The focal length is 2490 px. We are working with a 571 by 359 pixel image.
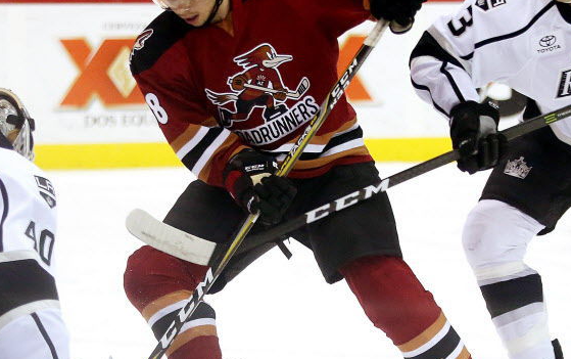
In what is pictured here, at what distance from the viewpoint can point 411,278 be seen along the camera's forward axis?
15.8 ft

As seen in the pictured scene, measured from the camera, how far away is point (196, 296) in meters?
4.89

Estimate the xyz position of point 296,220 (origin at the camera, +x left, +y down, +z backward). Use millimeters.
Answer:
(-22, 81, -4949)

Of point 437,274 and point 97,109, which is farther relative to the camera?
point 97,109

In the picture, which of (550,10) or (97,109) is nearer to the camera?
(550,10)

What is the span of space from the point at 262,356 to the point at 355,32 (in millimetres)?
5954

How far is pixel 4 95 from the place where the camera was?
4150 millimetres

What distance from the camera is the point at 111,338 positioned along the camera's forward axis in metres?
6.74

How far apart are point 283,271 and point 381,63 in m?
4.00

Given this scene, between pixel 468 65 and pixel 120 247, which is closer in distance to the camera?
pixel 468 65

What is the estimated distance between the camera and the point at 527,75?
5.29 metres

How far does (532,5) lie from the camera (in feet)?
16.8

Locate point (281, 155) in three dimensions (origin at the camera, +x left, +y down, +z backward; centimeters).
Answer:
(1, -5, -521)

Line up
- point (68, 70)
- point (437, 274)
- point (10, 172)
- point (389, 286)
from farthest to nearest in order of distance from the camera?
point (68, 70)
point (437, 274)
point (389, 286)
point (10, 172)

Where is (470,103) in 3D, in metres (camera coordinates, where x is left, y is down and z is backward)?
(-0.37, -0.15, -5.00)

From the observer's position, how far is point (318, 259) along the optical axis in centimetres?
502

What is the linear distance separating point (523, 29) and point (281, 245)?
2.20 ft

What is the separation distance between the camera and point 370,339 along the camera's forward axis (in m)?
6.86

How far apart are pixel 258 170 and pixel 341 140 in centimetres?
40

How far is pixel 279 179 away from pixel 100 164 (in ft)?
24.4

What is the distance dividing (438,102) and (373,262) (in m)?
0.46

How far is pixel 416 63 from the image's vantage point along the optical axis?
17.1ft

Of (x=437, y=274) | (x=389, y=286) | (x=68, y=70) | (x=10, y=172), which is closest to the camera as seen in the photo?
(x=10, y=172)
